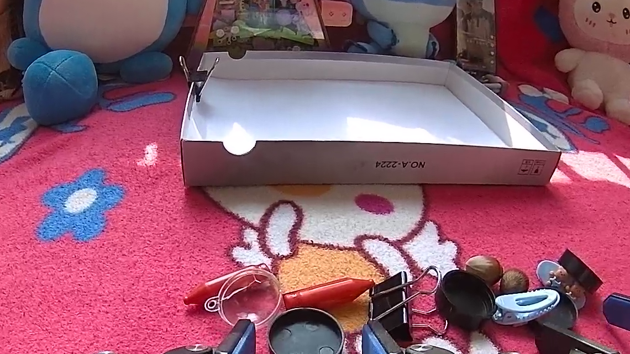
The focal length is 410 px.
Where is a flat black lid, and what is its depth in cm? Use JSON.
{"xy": [306, 341], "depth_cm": 17.8}
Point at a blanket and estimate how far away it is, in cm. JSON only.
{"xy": [37, 301], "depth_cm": 18.0}
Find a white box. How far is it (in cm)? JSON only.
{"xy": [491, 166], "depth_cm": 29.3}
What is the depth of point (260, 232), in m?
0.239
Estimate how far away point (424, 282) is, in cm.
21.7
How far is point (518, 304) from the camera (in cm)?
19.7
